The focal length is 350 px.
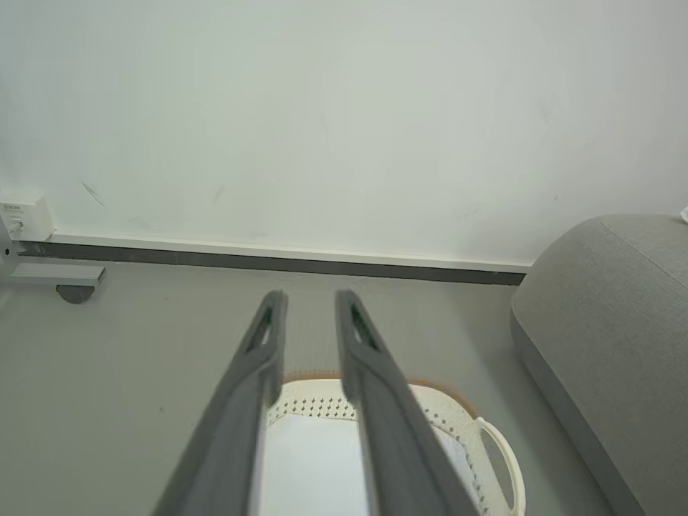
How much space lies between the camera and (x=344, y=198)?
31.22 inches

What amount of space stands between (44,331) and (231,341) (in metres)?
0.36

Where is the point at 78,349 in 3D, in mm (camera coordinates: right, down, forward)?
(-489, 169, 579)

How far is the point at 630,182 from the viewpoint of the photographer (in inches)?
34.24

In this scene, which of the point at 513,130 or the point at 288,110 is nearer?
the point at 288,110

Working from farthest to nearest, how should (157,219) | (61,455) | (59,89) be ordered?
(157,219), (59,89), (61,455)

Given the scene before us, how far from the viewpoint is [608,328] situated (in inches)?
20.90

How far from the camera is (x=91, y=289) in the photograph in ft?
2.19

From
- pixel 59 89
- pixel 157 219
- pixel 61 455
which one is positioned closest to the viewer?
pixel 61 455

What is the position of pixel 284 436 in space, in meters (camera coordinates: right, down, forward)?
(-0.081, 0.248, 0.466)

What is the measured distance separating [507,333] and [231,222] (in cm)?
68.4

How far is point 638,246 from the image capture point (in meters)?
0.55

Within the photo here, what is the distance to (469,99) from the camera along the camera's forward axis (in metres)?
0.71

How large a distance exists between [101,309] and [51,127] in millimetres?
370

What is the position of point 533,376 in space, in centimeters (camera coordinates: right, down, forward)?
(35.6, 22.5, 68.6)

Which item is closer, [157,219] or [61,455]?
[61,455]

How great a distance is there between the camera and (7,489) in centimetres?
38.7

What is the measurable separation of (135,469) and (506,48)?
921 mm

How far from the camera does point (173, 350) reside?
622mm

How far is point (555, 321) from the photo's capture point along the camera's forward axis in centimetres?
62.2

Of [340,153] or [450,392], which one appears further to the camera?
[340,153]

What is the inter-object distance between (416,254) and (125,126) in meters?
0.71

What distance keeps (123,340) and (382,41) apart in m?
0.72
